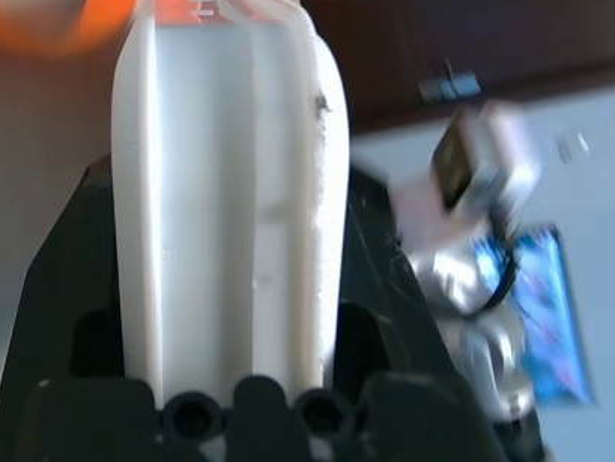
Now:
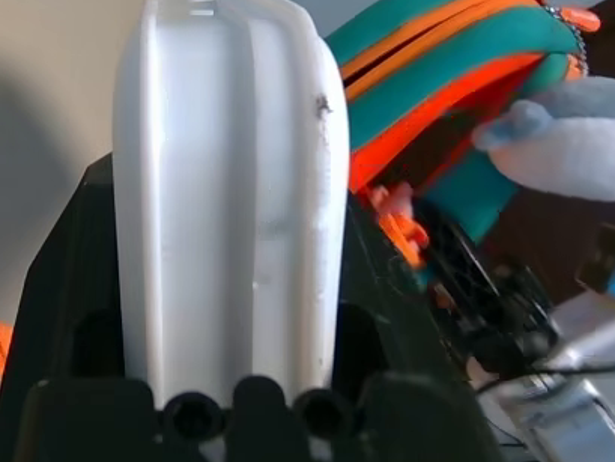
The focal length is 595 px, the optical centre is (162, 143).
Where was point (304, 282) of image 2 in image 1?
moved
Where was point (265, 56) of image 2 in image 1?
moved
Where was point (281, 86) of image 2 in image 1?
moved
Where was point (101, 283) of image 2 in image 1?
on the gripper
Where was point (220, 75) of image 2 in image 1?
moved
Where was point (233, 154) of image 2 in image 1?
moved
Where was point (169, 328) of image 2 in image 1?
moved
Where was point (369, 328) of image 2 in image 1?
on the gripper
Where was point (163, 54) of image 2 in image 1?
moved
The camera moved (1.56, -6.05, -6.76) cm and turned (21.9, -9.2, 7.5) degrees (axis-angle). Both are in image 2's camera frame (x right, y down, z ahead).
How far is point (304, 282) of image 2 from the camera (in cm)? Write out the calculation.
Same point in image 1: it moved, so can't triangulate
Depth ~ 7.0 cm
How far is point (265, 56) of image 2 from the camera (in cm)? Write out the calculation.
Same point in image 1: it moved, so can't triangulate
Depth ~ 7.1 cm
